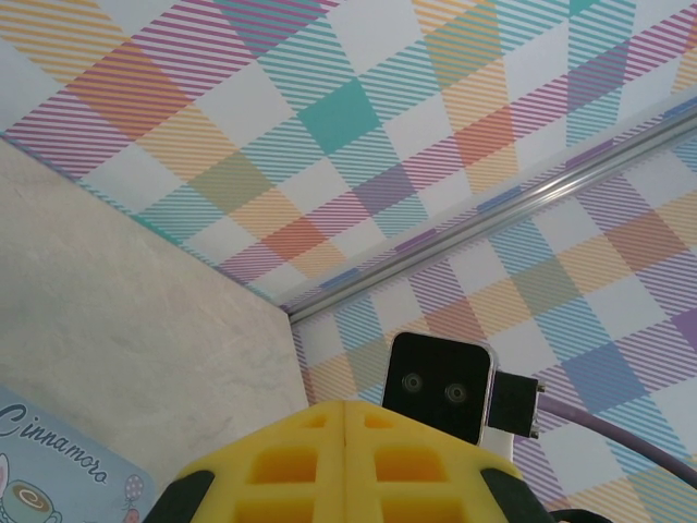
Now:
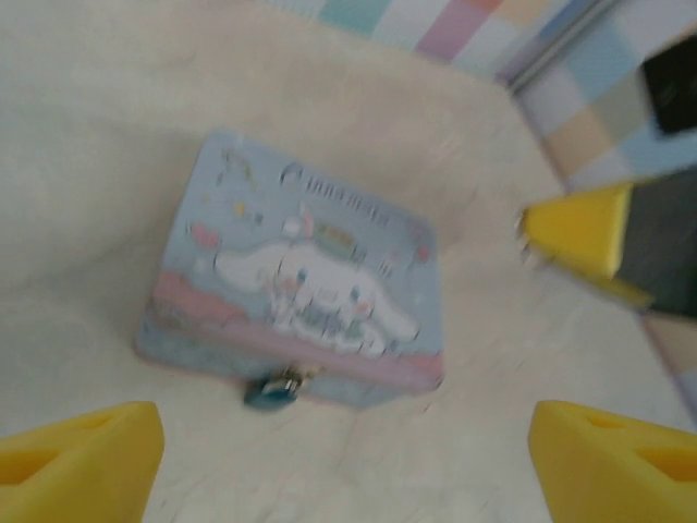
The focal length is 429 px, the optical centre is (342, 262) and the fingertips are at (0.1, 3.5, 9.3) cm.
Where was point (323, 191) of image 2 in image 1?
[42, 437]
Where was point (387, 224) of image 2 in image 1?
[104, 480]
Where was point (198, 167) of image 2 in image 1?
out of view
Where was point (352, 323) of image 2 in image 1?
out of view
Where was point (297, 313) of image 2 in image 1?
out of view
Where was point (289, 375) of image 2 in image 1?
out of view
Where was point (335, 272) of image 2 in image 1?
out of view
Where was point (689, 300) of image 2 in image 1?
out of view
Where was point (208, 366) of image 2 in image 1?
out of view
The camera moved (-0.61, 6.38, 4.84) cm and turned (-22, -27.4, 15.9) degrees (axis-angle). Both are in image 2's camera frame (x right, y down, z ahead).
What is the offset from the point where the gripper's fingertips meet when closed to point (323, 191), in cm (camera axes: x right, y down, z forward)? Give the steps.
Match in image 1: (42, 437)
Lens distortion: small
Without the rotation = (42, 437) rotated by (22, 27.4, -15.9) degrees = (321, 283)
Parallax in y = 283 − 191 = 92 px
Pixels from centre = 283 − 262 = 21 px
Depth = (focal length × move down − pixels from centre × move ahead) / parallax = (429 × 6.38 − 21 × 4.84) / 92 = (2737.02 − 101.64) / 92 = 2635.38 / 92 = 28.6 cm
Right of the camera = (x − centre x) × depth / focal length = (323 − 342) × 28.6 / 429 = -1.3 cm
Down from the camera = (y − centre y) × depth / focal length = (191 − 262) × 28.6 / 429 = -4.7 cm
Offset = (right, down, depth) − fingertips = (-1.3, -4.7, 28.6) − (0.1, 3.5, 9.3) = (-1.4, -8.2, 19.3) cm
Is that point where the fingertips would close? no
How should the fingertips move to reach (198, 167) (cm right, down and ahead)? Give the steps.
Match in image 1: out of view, so can't triangulate
Depth by eye ≈ 23.5 cm
Right of the camera = (x − centre x) × depth / focal length = (198 − 342) × 23.5 / 429 = -7.9 cm
Down from the camera = (y − centre y) × depth / focal length = (167 − 262) × 23.5 / 429 = -5.2 cm
Offset = (right, down, depth) − fingertips = (-7.9, -5.2, 23.5) − (0.1, 3.5, 9.3) = (-8.0, -8.7, 14.2) cm
Is that point where the fingertips would close? no
